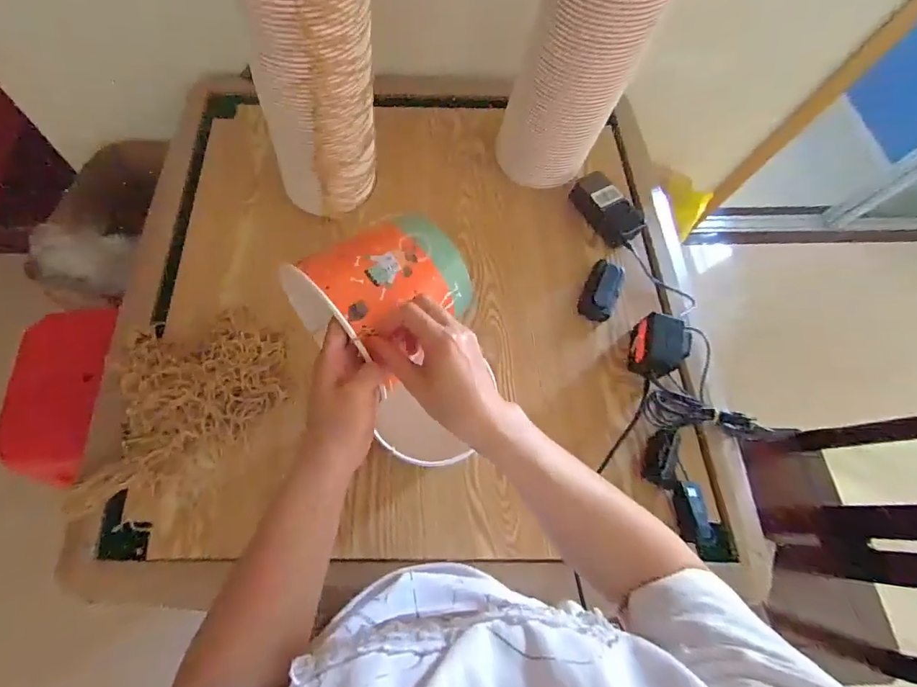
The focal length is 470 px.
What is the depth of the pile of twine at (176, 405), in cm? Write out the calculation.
Endpoints: (73, 485), (287, 389)
Real size ~ 33.2 cm
Size in pixels = sqrt((287 - 73)**2 + (485 - 389)**2) = 235 px
Depth = focal length * real size / size in pixels = 470 * 33.2 / 235 = 66.4 cm
